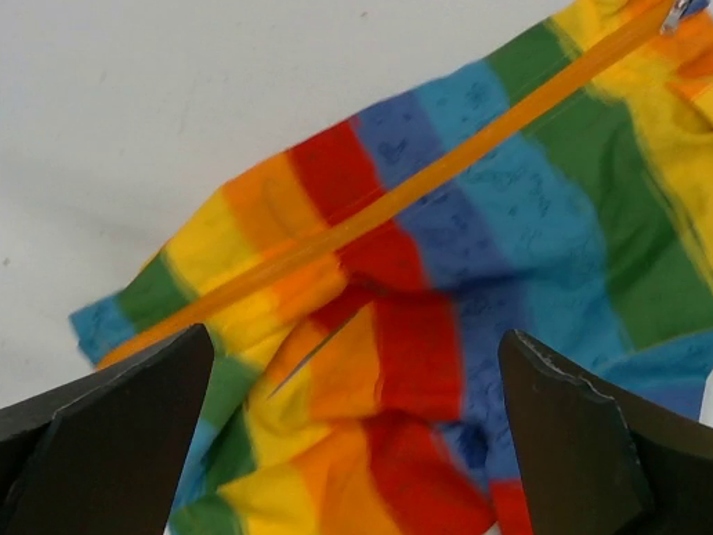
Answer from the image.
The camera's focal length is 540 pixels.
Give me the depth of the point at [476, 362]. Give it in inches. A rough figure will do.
14 in
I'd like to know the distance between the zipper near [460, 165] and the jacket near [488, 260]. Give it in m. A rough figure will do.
0.08 m
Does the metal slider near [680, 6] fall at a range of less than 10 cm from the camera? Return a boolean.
false
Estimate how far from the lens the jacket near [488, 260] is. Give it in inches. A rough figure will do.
14 in
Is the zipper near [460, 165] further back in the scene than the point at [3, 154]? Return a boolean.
false
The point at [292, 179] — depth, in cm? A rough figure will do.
42 cm
